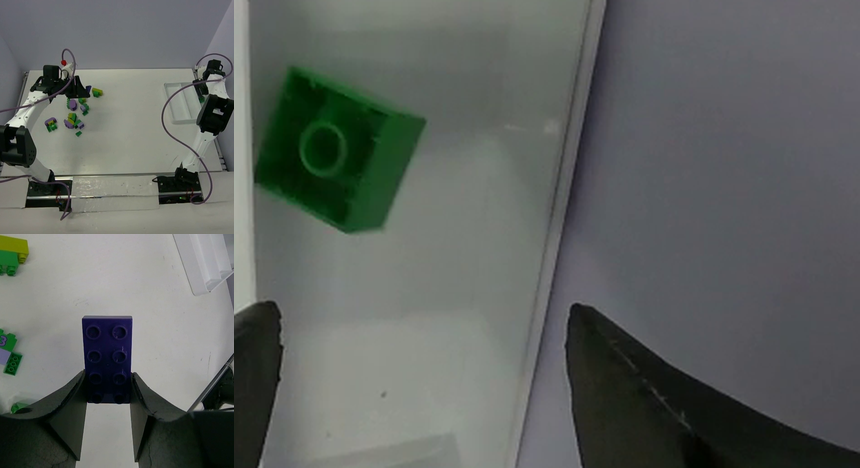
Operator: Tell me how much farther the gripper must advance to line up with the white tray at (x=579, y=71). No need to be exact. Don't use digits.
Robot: sixty-four millimetres
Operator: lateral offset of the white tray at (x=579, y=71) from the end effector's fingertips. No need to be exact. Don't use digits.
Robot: right by thirty-eight millimetres
